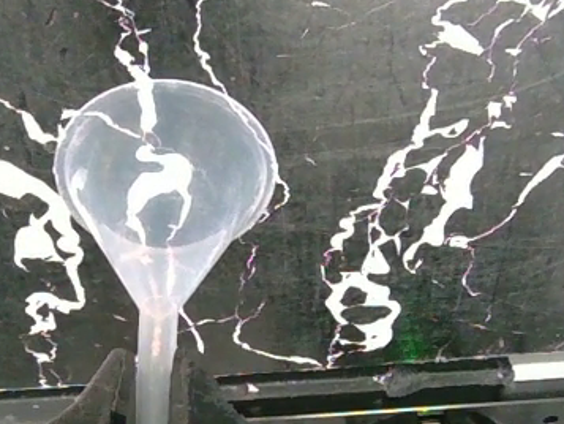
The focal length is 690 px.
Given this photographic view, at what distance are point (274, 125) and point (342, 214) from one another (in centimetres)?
4.0

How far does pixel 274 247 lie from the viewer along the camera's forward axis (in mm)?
223

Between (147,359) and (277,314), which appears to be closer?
(147,359)

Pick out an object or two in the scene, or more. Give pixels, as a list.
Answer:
- clear funnel (158, 198)

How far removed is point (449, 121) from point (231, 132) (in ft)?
0.198

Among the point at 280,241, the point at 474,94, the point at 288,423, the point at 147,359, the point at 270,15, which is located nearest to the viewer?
the point at 147,359

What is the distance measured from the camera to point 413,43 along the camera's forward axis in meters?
0.182

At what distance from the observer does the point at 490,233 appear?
0.747 ft

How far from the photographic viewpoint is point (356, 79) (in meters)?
0.187

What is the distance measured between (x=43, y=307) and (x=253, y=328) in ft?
0.250

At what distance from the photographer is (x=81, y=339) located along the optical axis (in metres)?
0.246

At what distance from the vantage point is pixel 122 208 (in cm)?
17.9

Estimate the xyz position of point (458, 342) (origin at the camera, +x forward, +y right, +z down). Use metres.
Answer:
(0.264, 0.066, 0.049)

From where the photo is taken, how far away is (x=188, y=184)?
0.602ft

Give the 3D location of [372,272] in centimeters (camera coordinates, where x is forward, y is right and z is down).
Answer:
(23.5, 2.9, 2.1)

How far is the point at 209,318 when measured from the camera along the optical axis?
0.243 meters

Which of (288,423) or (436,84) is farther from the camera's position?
(288,423)

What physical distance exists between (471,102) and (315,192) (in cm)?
4.9
